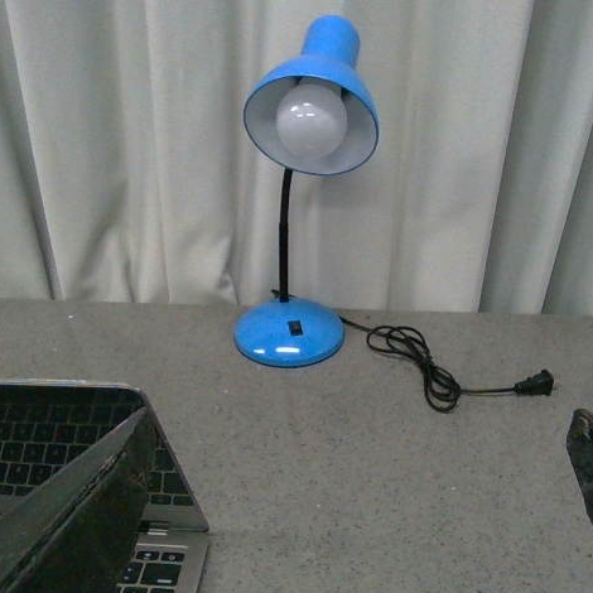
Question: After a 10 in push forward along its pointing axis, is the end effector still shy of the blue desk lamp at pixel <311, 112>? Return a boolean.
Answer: true

